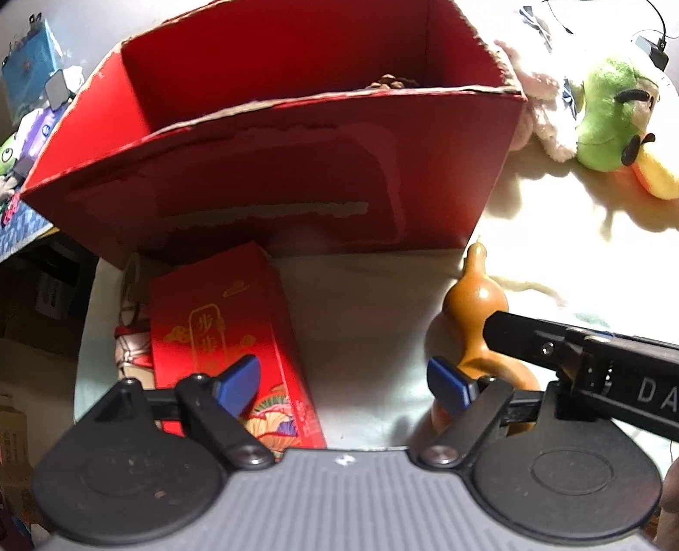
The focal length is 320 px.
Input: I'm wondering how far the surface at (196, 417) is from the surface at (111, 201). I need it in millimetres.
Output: 135
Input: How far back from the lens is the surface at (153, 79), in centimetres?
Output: 23
